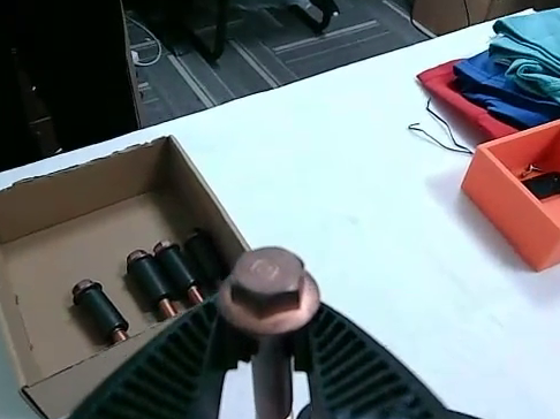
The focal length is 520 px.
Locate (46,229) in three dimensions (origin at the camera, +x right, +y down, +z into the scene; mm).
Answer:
(-183, 16, 414)

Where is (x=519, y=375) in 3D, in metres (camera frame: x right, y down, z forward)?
(0.160, 0.112, 0.345)

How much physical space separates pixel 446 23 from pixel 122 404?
6.368ft

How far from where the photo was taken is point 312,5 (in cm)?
192.2

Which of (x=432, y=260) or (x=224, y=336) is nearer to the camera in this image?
(x=224, y=336)

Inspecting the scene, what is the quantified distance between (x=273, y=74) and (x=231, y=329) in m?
1.62

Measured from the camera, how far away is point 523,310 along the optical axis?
37.9 cm

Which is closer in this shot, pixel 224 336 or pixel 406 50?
pixel 224 336

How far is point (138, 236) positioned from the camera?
1.354ft

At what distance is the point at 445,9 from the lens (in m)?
1.79

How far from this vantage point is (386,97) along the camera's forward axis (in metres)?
0.54

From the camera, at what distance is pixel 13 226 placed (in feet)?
1.30

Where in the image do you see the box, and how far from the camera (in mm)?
[40,219], 406 mm

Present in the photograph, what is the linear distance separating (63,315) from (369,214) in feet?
0.81

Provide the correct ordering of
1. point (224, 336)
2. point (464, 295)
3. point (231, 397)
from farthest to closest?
point (464, 295)
point (231, 397)
point (224, 336)

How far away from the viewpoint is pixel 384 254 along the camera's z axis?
409 mm

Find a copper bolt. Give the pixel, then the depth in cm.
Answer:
[271, 403], 14.6 cm

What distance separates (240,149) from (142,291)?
167 millimetres

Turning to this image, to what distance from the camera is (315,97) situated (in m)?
0.54
